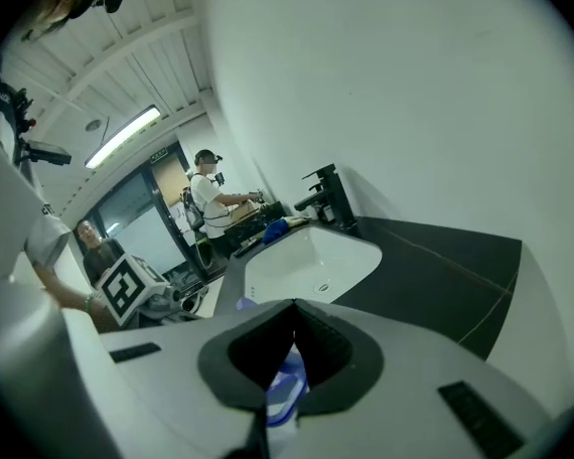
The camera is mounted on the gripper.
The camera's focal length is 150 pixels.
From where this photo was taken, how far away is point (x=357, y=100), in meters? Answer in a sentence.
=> The z-distance from the camera to point (x=357, y=100) is 0.226 m.
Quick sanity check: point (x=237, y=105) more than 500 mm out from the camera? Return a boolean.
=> true
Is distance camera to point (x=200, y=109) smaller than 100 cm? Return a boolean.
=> false
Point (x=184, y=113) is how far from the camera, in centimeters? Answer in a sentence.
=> The estimated depth of point (x=184, y=113) from the camera is 181.6 cm.
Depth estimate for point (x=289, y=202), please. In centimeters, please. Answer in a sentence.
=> Point (x=289, y=202) has a depth from the camera of 105.6 cm.
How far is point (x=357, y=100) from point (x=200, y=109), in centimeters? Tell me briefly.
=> Straight-line distance, point (x=357, y=100) to point (x=200, y=109): 279.6 cm.
